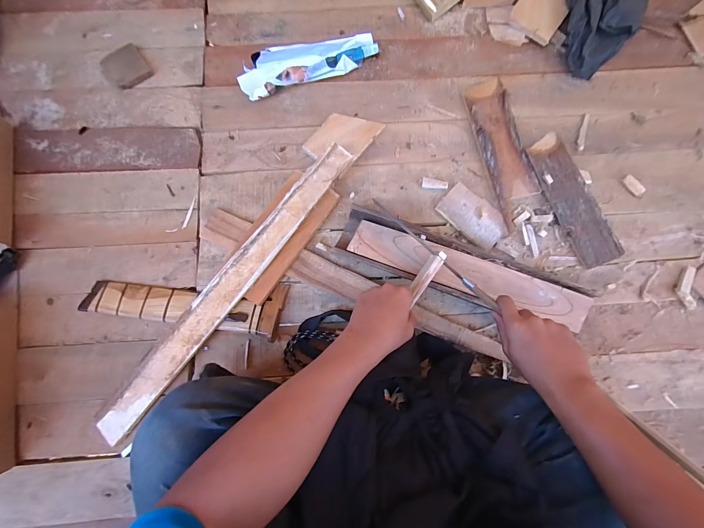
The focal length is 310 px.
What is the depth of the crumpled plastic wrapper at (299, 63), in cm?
60.6
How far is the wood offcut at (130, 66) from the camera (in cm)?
61.2
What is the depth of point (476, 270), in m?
0.49
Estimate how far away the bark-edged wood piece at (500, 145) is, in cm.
58.6
